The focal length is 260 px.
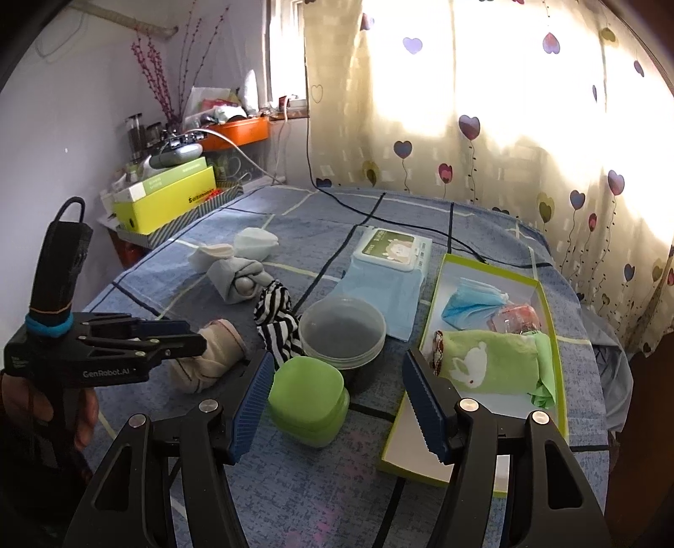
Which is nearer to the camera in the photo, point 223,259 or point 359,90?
point 223,259

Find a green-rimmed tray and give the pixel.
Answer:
(417,439)

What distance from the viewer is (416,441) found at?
0.567 feet

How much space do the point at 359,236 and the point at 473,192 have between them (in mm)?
380

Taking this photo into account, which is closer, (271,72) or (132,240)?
(132,240)

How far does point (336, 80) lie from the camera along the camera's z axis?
1.518 feet

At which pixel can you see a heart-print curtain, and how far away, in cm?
(506,148), 42.6 cm

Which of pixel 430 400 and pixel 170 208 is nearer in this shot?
pixel 430 400

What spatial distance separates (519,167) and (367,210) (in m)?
0.387

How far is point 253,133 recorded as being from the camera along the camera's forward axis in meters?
0.668

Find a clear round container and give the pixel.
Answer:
(343,333)

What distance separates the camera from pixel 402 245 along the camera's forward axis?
0.286 meters

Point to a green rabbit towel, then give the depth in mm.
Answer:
(489,363), 196 mm

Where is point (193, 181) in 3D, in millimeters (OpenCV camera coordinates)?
(-377, -278, 568)

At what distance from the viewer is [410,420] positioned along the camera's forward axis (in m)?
0.187

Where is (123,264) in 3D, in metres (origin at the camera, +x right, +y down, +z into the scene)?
(-0.996, -0.102, 0.907)

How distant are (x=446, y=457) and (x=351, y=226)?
0.418 metres

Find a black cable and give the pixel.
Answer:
[379,219]

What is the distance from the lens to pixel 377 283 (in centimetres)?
25.0

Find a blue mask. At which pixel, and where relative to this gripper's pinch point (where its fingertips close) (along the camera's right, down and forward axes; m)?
(468,304), offset (0.143, -0.017, 0.129)

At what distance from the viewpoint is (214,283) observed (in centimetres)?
31.4

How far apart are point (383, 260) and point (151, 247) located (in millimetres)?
487

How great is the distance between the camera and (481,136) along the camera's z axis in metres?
0.465
